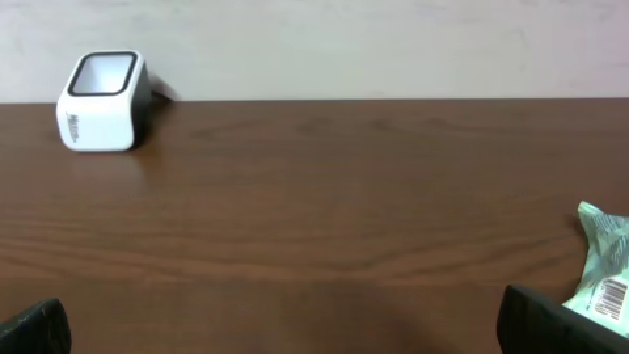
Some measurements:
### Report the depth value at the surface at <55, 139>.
Close to 19.8 inches.

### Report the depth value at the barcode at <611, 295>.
Close to 11.2 inches.

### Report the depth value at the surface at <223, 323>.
Close to 11.5 inches.

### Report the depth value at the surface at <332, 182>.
Close to 17.2 inches.

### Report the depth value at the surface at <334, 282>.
Close to 12.8 inches.

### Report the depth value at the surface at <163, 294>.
Close to 12.2 inches.

